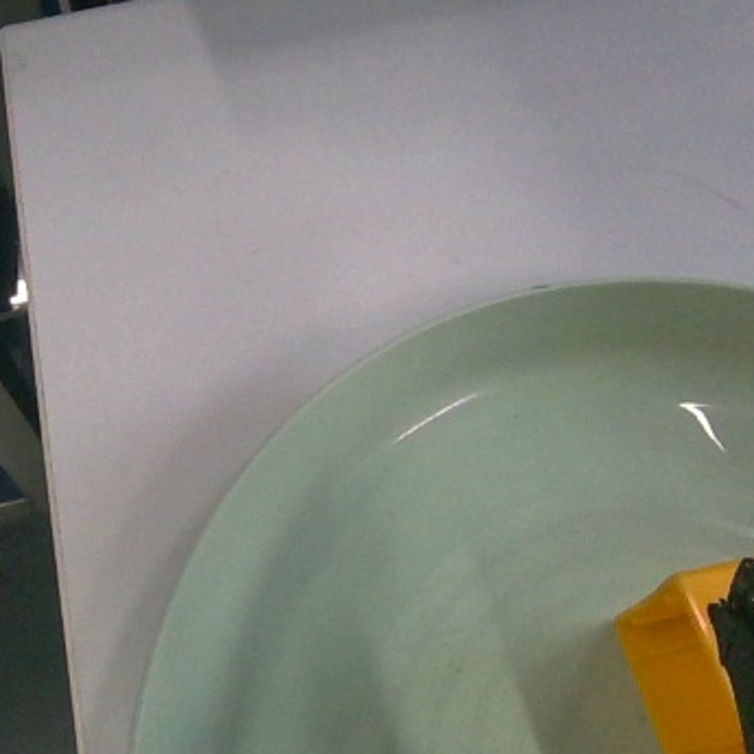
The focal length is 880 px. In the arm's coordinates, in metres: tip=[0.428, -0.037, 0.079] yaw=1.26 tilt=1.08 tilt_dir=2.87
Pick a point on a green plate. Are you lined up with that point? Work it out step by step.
Green plate: at (427, 588)
Going straight down, the gripper lands at: (351, 719)
Gap right in the picture ≈ 0.015 m
Gap up in the picture ≈ 0.023 m
Picture right, in the arm's axes = (cos(yaw), sin(yaw)) = (cos(1.26), sin(1.26)) = (0.306, 0.952)
Picture up, in the arm's axes = (-sin(yaw), cos(yaw)) = (-0.952, 0.306)
Move = gap right · picture right + gap up · picture up = 0.015 · (0.306, 0.952) + 0.023 · (-0.952, 0.306) = (-0.017, 0.021) m
Target = tip + move = (0.428, -0.037) + (-0.017, 0.021) = (0.411, -0.016) m
Length of the move = √((-0.017)² + 0.021²) = 0.027 m
Lined up (within 0.02 m)? 0.027 ≥ 0.02, so no
